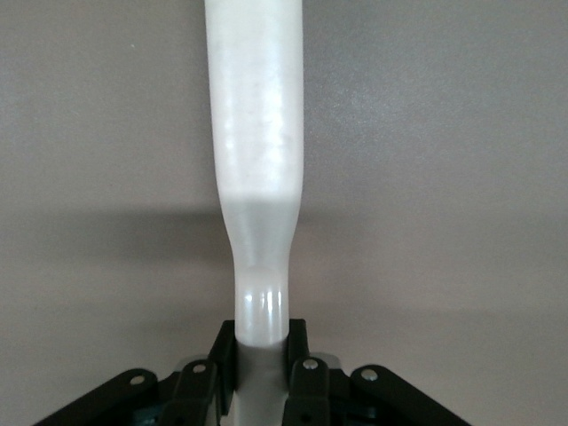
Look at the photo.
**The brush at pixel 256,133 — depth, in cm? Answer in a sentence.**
From the lens, the brush at pixel 256,133 is about 13.3 centimetres away.

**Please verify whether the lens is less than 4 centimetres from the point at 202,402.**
No

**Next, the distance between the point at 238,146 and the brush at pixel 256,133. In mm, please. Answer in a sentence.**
The segment joining the point at 238,146 and the brush at pixel 256,133 has a length of 9 millimetres.

